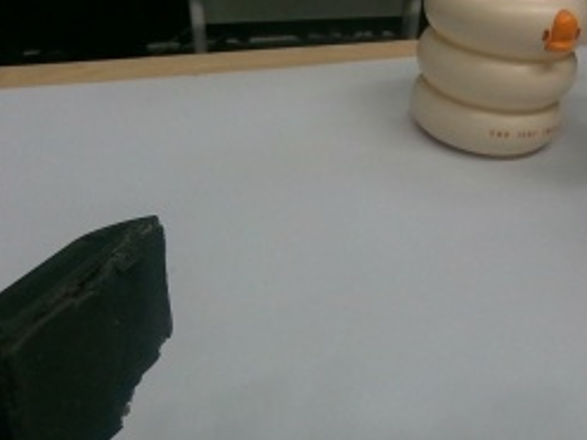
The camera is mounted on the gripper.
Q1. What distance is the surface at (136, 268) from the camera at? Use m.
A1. ~0.080 m

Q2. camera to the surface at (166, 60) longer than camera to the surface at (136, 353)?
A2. yes

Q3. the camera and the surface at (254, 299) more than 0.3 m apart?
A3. no

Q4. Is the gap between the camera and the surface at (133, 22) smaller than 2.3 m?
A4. yes

